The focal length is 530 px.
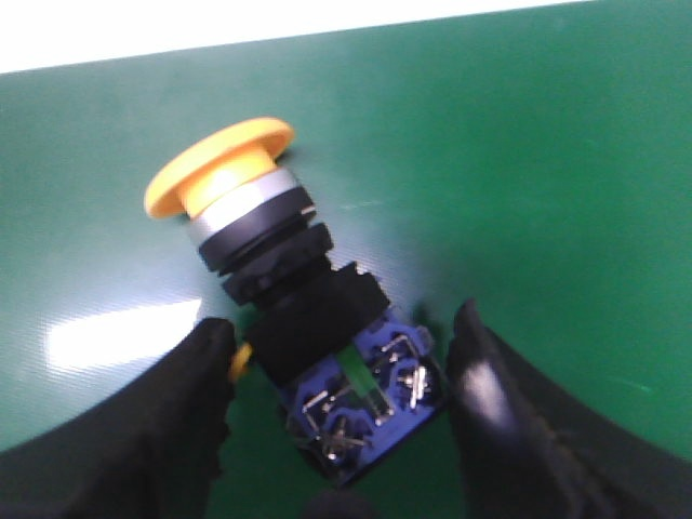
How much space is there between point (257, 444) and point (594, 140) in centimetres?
13.2

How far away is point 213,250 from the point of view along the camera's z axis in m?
0.12

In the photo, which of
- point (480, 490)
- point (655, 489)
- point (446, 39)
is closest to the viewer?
point (655, 489)

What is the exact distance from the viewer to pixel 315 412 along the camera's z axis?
0.12m

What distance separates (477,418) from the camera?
0.334 ft

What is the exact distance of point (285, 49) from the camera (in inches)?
6.11

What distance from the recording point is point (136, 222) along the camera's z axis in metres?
0.14

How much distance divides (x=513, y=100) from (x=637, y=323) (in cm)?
7.5

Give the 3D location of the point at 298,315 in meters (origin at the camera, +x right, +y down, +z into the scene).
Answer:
(-0.010, 0.017, 0.113)

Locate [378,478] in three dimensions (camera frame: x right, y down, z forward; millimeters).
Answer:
(9, 66, 144)

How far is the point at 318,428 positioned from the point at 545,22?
136 millimetres

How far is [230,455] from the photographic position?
0.461ft

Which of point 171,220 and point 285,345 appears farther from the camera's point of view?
point 171,220

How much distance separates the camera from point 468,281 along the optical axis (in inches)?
6.01

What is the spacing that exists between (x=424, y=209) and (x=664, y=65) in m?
0.09

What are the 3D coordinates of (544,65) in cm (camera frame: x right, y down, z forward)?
(6.0, -5.2, 16.3)

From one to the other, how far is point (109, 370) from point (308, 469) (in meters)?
0.06

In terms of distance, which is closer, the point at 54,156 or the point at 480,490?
the point at 480,490

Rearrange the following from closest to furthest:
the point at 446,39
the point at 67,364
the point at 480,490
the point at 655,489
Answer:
the point at 655,489, the point at 480,490, the point at 67,364, the point at 446,39

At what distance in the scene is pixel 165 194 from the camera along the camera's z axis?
0.12m

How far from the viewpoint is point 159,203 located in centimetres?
12.1

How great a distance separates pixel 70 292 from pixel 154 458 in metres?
0.08
